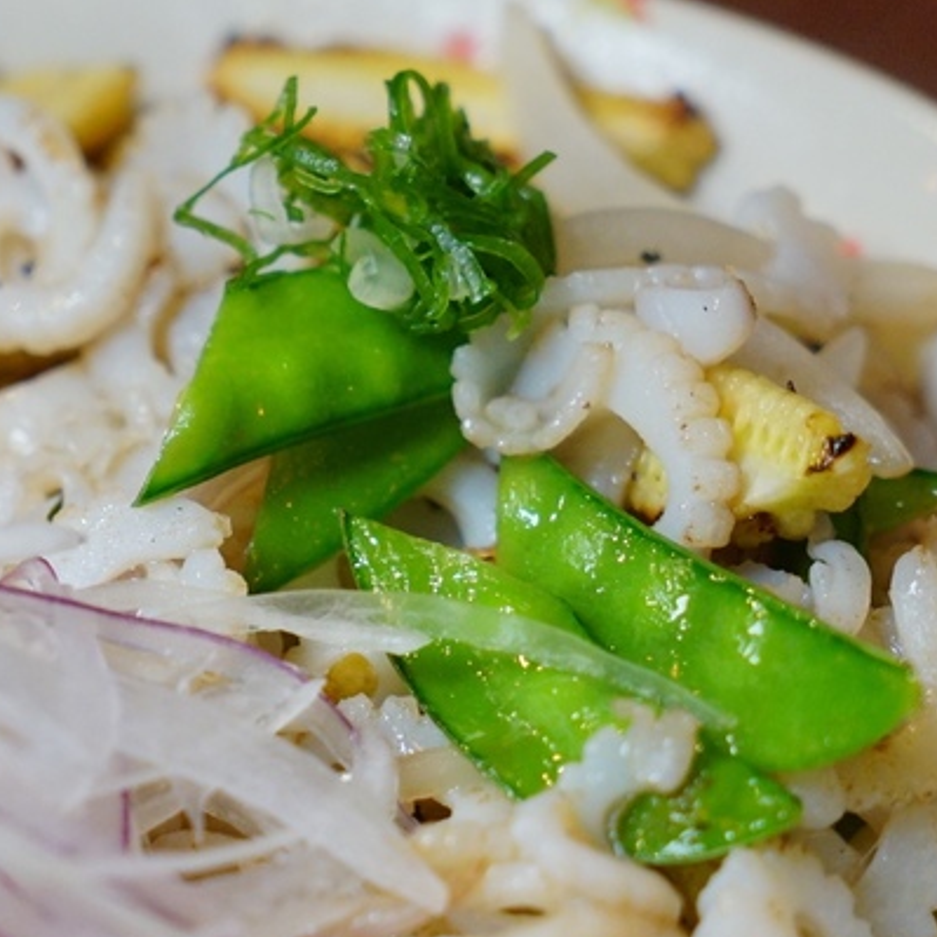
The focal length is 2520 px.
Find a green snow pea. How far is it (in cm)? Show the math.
Location: (553, 708)
Opposite edges: (346, 545), (745, 844)
Size in pixels = sqrt((745 - 346)^2 + (844 - 545)^2) = 499 px
Physical size: about 4.4 cm
Depth = focal length * physical size / size in pixels = 2520 * 4.4 / 499 = 22.2 cm
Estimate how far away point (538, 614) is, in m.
0.226
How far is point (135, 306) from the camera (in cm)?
27.5
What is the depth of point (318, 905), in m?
0.207
